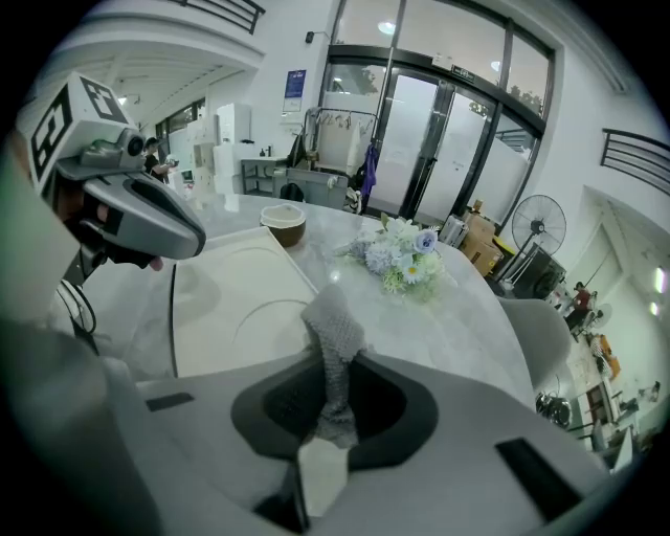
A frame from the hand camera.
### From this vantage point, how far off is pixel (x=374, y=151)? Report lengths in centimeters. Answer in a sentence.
From the lens, pixel (x=374, y=151) is about 190 cm away.

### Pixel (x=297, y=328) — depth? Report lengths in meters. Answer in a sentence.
The distance from the camera to pixel (x=297, y=328) is 0.13 m.

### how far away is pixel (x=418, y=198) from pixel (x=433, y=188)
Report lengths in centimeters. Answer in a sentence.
Pixel (x=433, y=188) and pixel (x=418, y=198) are 29 cm apart.

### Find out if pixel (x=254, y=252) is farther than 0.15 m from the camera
Yes

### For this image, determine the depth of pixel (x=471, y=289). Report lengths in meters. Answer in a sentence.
Relative to the camera, pixel (x=471, y=289) sits at a depth of 0.34 m.

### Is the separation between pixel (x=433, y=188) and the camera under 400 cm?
Yes

